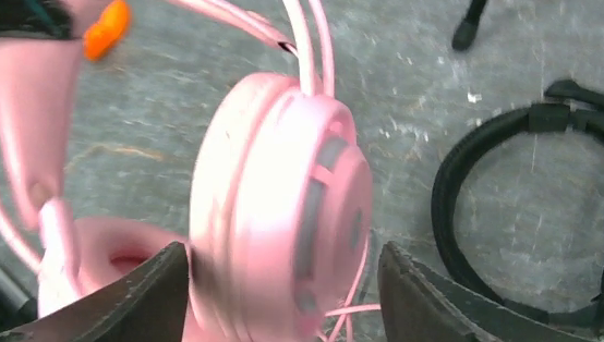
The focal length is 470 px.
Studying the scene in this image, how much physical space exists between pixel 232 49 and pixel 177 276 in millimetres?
370

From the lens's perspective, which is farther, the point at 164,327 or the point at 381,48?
the point at 381,48

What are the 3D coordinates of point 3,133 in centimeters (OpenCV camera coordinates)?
(-14.4, -1.8, 22.4)

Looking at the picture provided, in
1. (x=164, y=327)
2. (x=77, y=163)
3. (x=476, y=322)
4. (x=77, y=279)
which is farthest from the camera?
(x=77, y=163)

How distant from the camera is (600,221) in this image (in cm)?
33.1

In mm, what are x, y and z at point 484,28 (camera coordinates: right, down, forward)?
(158, -123, 419)

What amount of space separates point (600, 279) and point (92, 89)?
48.1cm

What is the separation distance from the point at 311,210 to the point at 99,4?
173 mm

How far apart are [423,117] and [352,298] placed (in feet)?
0.528

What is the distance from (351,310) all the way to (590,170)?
202 mm

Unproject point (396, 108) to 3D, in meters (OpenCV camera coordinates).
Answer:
(0.079, -0.052, 0.404)

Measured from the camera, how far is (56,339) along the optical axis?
0.239 ft

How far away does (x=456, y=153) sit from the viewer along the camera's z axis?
0.335 m

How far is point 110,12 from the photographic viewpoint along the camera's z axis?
1.687 ft

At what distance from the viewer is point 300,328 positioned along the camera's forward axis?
6.00 inches

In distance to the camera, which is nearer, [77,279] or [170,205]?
[77,279]

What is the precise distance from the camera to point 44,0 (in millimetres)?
225

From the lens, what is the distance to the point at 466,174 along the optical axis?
0.353m

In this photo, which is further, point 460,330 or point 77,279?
point 77,279

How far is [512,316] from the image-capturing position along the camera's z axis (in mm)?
88

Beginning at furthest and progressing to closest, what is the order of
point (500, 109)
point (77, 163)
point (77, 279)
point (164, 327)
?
point (77, 163) > point (500, 109) > point (77, 279) > point (164, 327)

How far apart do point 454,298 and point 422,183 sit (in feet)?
0.916

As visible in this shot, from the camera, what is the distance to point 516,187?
354 millimetres
